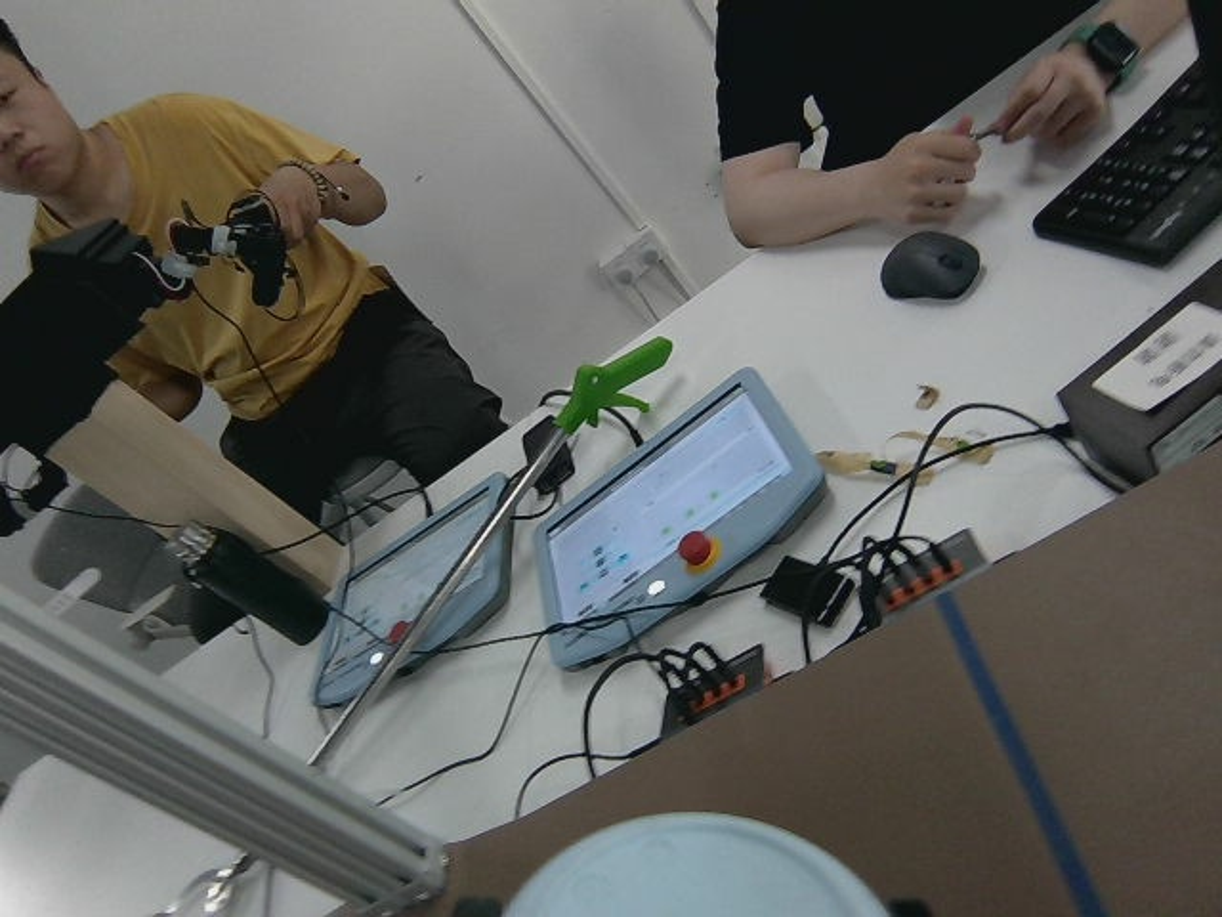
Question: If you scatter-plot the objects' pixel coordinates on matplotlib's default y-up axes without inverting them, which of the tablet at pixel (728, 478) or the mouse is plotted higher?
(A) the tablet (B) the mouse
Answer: A

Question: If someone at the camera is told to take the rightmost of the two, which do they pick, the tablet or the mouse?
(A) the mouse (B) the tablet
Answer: A

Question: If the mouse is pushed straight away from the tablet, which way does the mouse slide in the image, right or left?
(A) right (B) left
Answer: A

